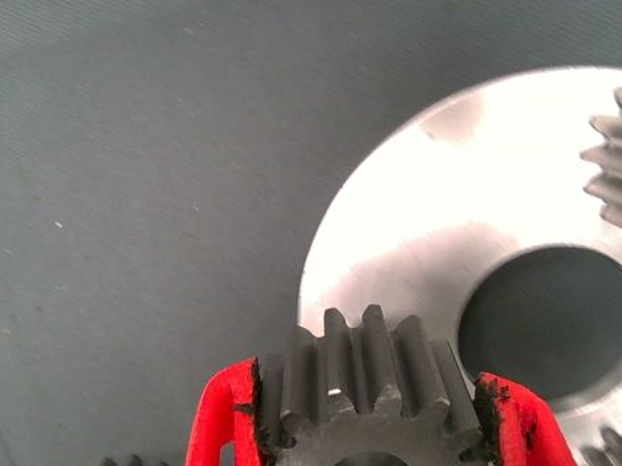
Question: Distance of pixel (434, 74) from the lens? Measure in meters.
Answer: 0.140 m

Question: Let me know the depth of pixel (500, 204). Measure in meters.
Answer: 0.136 m

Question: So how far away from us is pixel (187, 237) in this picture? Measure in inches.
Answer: 6.1 in

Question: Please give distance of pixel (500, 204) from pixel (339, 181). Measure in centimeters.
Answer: 4.4 cm

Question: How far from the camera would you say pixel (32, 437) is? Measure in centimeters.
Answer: 17.9 cm

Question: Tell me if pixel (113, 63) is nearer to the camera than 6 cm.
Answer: no

